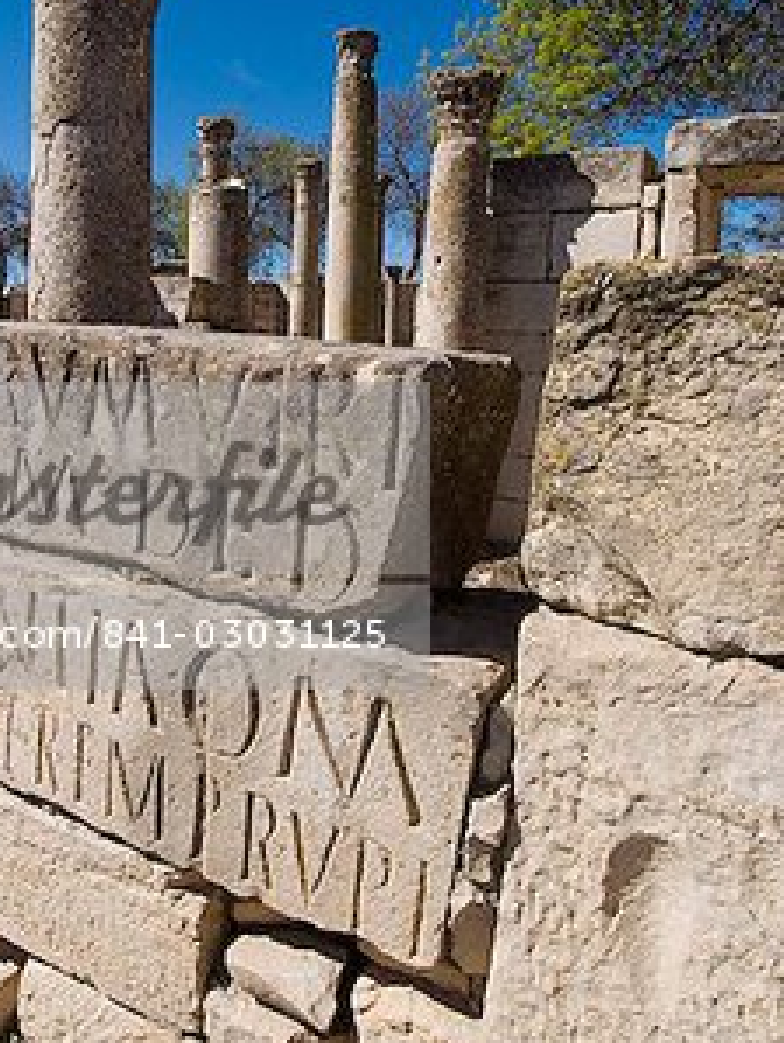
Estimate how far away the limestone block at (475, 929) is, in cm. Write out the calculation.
Edge pixels: (476, 886), (465, 976)
Physical size ≈ 16.4 cm
Size in pixels = √((476 - 465)² + (976 - 886)²) = 91 px
Focal length ≈ 920 px
Distance = focal length · physical size / size in pixels = 920 · 16.4 / 91 = 165.8 cm
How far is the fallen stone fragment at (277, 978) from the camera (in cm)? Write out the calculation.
Edge pixels: (224, 954), (338, 1004)
Physical size ≈ 25.9 cm
Size in pixels = √((338 - 224)² + (1004 - 954)²) = 124 px
Distance = focal length · physical size / size in pixels = 920 · 25.9 / 124 = 192.2 cm
